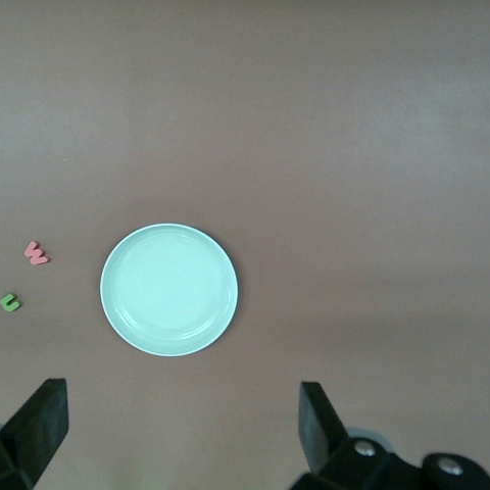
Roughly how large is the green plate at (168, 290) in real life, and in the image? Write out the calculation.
True size: about 20.0 cm
Opposite edges: (100, 290), (238, 290)
Size in the image = 238 - 100 = 138 px
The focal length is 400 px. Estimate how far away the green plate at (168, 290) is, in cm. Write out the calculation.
Depth = focal length * true size / size in the image = 400 * 20.0 / 138 = 58.0 cm
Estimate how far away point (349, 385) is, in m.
0.615
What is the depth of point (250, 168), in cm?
56.3
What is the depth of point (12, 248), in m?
0.589
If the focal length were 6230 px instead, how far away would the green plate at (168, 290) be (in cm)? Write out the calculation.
Depth = focal length * true size / size in the image = 6230 * 20.0 / 138 = 902.9 cm
